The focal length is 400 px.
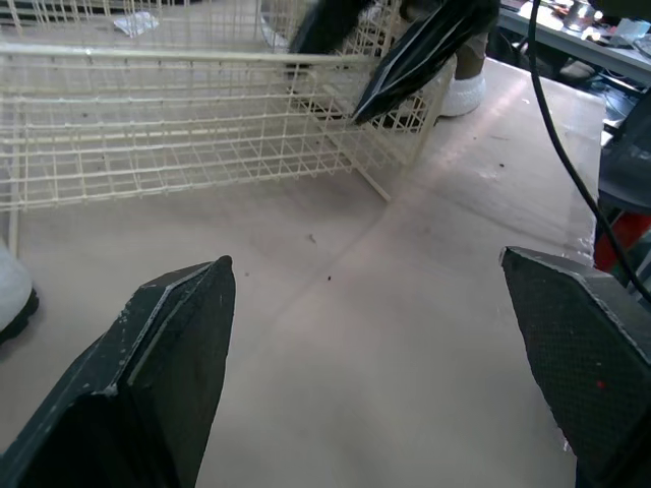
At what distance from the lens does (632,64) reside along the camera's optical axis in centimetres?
92.6

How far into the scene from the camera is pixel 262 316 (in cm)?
20.7

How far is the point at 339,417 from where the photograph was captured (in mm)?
174

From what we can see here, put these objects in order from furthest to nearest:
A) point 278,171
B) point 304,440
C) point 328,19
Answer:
point 278,171 > point 328,19 > point 304,440

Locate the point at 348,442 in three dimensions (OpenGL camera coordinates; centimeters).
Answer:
(0.8, -8.3, -16.7)

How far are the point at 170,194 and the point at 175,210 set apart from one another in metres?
0.01

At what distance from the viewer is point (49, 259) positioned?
20.4cm

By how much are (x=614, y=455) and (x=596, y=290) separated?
0.03m

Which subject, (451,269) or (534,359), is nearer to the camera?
(534,359)

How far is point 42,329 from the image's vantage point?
0.18 metres

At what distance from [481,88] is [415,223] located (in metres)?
0.26

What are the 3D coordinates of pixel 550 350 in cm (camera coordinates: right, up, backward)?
(4.4, -2.1, -7.9)

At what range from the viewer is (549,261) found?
81mm

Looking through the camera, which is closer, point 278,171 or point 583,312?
point 583,312

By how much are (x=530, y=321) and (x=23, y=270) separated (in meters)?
0.21

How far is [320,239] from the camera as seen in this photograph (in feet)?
0.86

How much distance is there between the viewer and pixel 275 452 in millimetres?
157

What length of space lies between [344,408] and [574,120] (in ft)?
1.70

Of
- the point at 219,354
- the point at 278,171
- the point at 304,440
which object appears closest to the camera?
the point at 219,354

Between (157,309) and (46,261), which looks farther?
(46,261)

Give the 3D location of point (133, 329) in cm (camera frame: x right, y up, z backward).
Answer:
(-3.1, -1.3, -6.3)

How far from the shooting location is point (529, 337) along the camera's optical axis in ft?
0.29

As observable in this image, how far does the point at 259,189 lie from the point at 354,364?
147 mm
